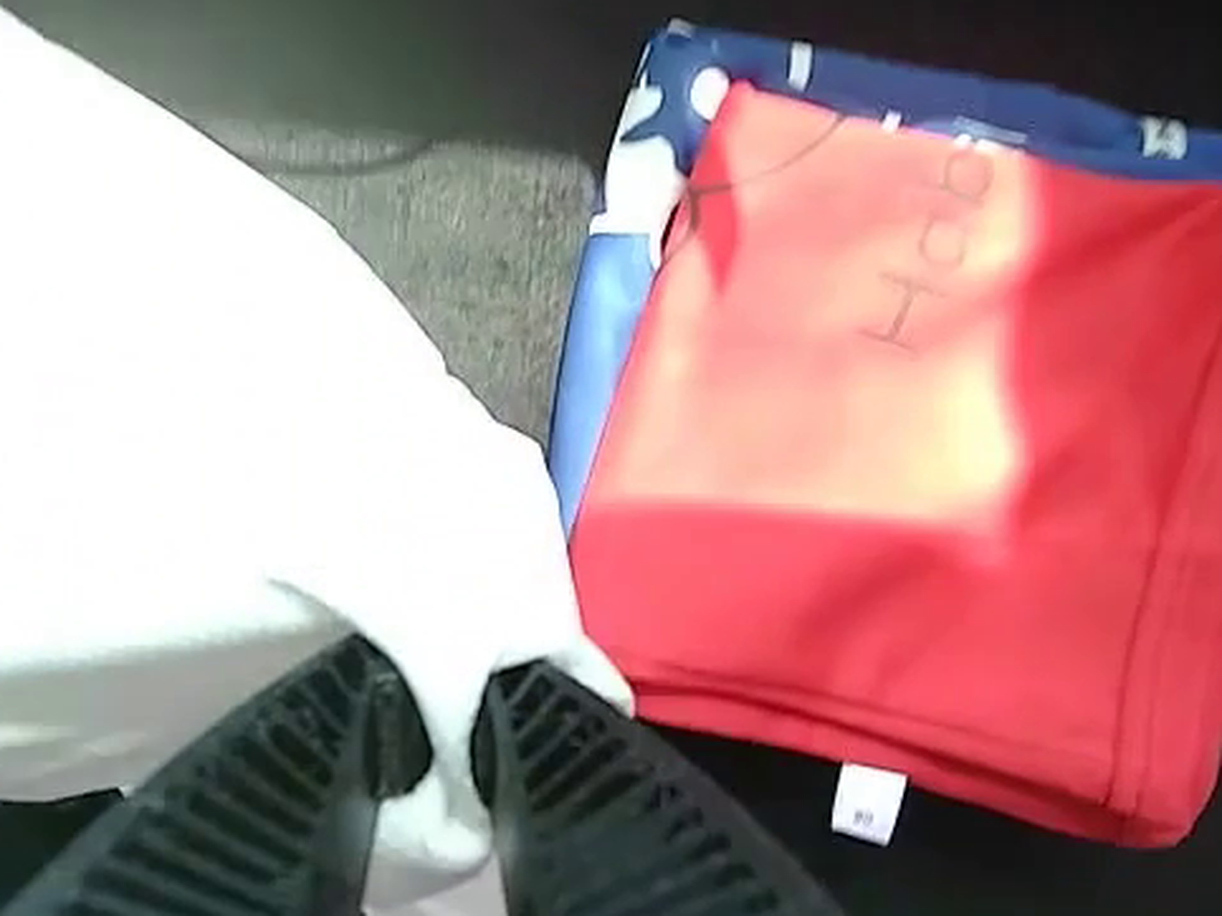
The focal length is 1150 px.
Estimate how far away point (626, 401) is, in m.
0.274
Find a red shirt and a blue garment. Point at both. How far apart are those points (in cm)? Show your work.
Red shirt: at (934, 509), depth ≈ 26.1 cm
Blue garment: at (686, 72), depth ≈ 29.1 cm
Difference in the image plane ≈ 12.1 cm
Depth difference = 29.1 − 26.1 = 3.0 cm
Distance = √(difference in the image plane² + depth difference²) = √(12.1² + 3.0²) = 12.5 cm
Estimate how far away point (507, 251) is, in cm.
31.0
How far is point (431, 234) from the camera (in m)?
0.309
